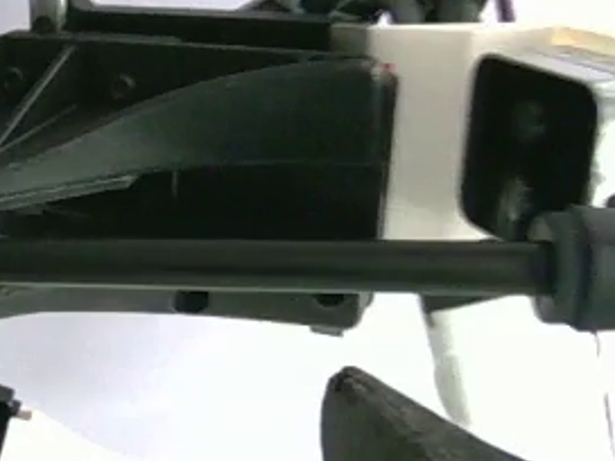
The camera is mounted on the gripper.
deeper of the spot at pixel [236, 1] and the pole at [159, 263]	The spot at pixel [236, 1]
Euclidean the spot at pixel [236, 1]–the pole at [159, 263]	493mm
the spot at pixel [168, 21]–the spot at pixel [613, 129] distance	104mm
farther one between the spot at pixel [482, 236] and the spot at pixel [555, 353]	The spot at pixel [555, 353]
